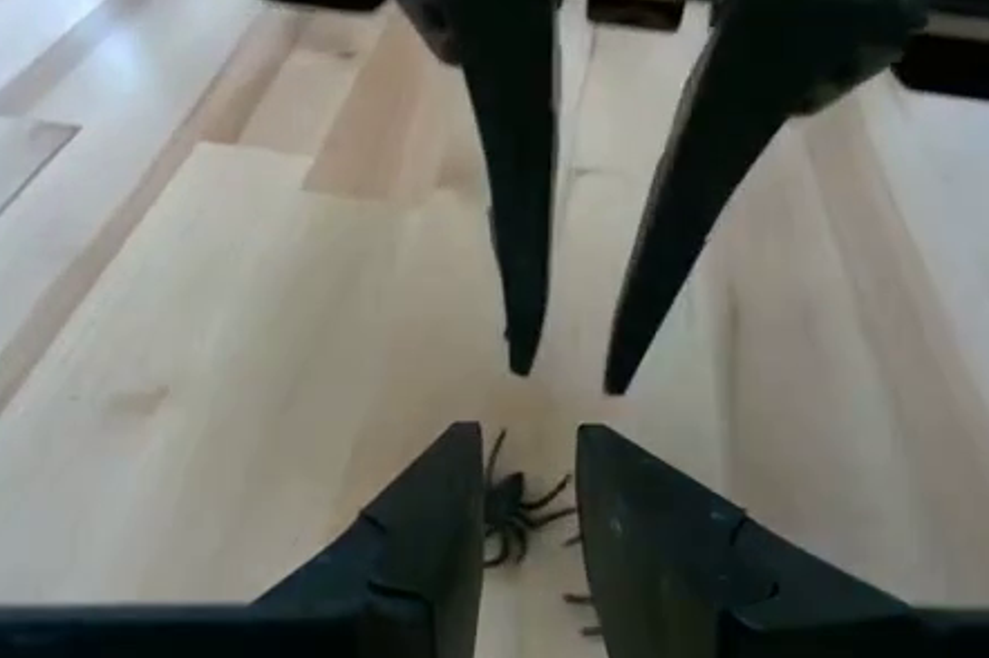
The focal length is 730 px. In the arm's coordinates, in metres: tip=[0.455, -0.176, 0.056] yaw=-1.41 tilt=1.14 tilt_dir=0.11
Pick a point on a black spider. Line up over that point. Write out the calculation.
Black spider: pixel (526, 522)
Spot straight below the gripper: (489, 614)
Offset right in the image: about 0.008 m
Offset up in the image: about 0.021 m
Image right, in the arm's axes = (cos(yaw), sin(yaw)) = (cos(-1.41), sin(-1.41)) = (0.160, -0.987)
Image up, in the arm's axes = (-sin(yaw), cos(yaw)) = (0.987, 0.160)
Move = offset right * image right + offset up * image up = 0.008 * (0.160, -0.987) + 0.021 * (0.987, 0.160) = (0.022, -0.005) m
Goal = tip + move = (0.455, -0.176) + (0.022, -0.005) = (0.477, -0.181) m
Distance to move = sqrt(0.022^2 + (-0.005)^2) = 0.023 m
Lined up to begin with (within 0.02 m)? 0.023 >= 0.02, so no
